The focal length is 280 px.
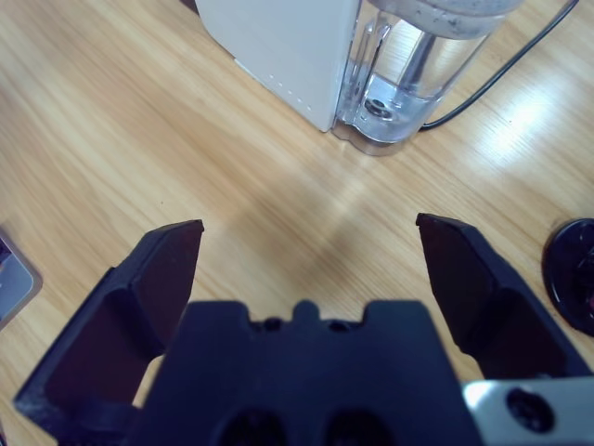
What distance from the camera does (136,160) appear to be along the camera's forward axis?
0.26m

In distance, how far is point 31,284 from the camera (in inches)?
8.72

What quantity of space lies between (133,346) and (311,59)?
212mm

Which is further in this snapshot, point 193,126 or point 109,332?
point 193,126

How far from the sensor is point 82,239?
23.9 cm

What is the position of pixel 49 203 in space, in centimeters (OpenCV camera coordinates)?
(-23.1, -2.9, 24.5)

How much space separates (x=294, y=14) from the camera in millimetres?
182

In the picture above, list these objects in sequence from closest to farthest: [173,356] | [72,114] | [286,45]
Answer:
[173,356] < [286,45] < [72,114]

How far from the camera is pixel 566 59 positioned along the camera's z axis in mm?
306

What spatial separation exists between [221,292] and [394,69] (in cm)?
21.0

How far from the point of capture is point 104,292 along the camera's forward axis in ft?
0.23

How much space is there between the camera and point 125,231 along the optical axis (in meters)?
0.24

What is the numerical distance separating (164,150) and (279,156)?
0.11 metres

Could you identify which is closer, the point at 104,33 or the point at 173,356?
the point at 173,356

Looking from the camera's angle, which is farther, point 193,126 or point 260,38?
point 193,126

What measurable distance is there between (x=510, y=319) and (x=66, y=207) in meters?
0.32

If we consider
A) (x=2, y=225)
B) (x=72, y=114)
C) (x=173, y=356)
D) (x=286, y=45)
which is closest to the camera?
(x=173, y=356)

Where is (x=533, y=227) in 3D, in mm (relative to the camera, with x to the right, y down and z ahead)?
(217, -9, 259)

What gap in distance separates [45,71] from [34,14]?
0.09 metres

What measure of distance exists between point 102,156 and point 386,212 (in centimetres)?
27.1

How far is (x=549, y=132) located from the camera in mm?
282

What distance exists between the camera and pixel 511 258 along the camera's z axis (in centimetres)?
25.1

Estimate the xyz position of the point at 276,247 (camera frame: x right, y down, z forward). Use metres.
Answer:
(-0.025, 0.010, 0.245)
